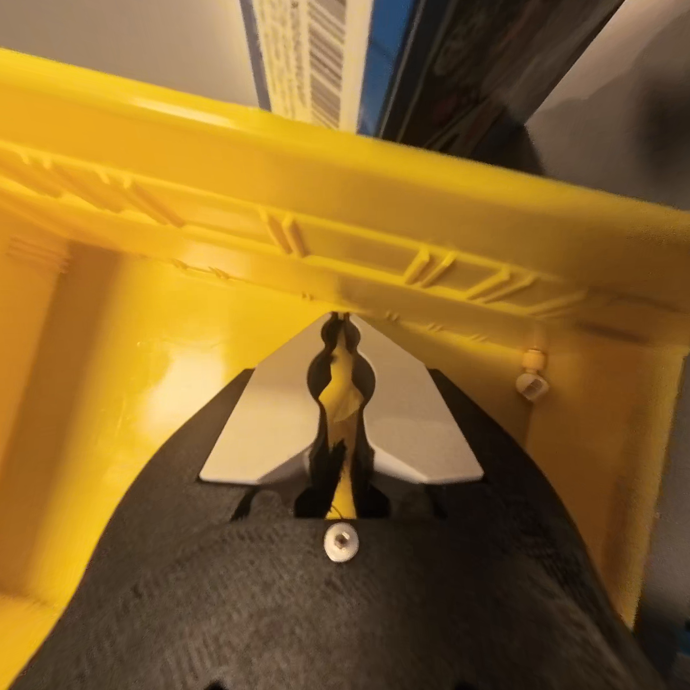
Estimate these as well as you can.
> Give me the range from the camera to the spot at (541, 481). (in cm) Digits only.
6.4
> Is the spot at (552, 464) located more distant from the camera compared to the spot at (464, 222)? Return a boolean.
True
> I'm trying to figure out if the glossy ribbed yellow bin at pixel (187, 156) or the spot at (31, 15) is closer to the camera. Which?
glossy ribbed yellow bin at pixel (187, 156)
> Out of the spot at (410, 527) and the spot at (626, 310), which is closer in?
spot at (410, 527)
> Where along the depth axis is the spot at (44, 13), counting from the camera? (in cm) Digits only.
16.5
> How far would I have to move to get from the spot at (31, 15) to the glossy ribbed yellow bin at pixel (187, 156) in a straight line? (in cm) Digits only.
22.8
